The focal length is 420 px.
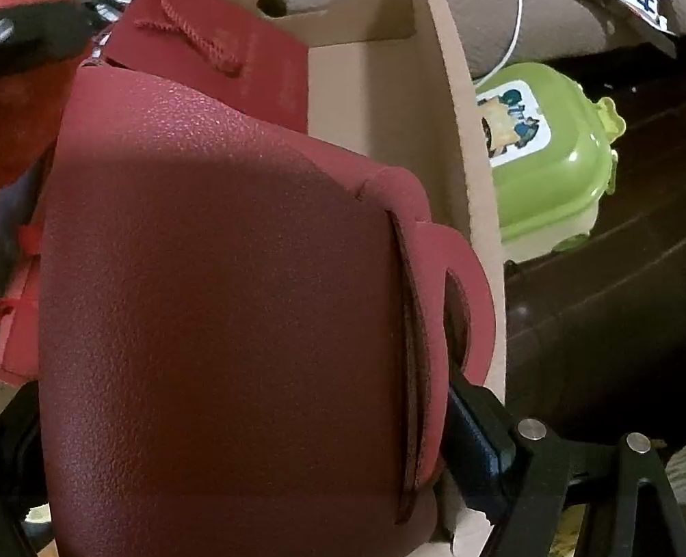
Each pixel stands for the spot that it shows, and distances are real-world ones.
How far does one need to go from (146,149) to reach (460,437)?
0.085 metres

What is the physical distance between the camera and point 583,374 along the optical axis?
591 millimetres

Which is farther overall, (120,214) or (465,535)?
(465,535)

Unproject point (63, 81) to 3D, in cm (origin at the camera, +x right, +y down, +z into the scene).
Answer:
(-8.3, -5.9, 9.6)

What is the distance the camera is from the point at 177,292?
0.191 feet

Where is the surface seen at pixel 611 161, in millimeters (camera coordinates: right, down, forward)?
(296, -109, 375)

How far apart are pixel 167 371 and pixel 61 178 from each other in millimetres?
34

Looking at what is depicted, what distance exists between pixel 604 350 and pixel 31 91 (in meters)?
0.755

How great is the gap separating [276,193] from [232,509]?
0.054 metres

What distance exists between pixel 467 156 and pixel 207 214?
133 mm

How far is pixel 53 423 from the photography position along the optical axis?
49mm

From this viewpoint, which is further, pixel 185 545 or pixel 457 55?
pixel 457 55

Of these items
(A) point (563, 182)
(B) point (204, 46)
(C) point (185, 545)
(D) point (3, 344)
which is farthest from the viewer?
(A) point (563, 182)

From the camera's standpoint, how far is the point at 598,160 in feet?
1.215

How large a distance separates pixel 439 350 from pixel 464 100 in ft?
0.440

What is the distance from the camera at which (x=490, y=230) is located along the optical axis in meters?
0.153

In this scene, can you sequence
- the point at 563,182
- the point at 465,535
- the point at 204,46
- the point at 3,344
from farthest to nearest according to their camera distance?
the point at 563,182 > the point at 204,46 > the point at 3,344 > the point at 465,535

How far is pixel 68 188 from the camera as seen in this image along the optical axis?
0.170 ft

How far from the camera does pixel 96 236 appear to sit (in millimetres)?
53

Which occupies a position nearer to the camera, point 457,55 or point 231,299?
point 231,299

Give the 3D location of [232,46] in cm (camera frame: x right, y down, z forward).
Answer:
(-7.9, -17.7, 27.8)

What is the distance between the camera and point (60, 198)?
5.2 cm

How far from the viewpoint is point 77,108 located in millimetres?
54
